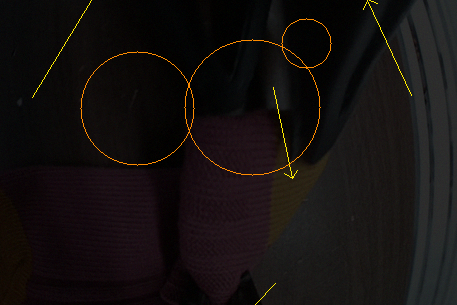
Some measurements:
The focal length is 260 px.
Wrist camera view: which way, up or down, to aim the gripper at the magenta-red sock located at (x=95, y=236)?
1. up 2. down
1
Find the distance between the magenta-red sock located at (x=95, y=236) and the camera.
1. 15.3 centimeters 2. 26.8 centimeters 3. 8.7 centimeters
3
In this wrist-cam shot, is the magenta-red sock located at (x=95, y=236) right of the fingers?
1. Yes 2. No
2
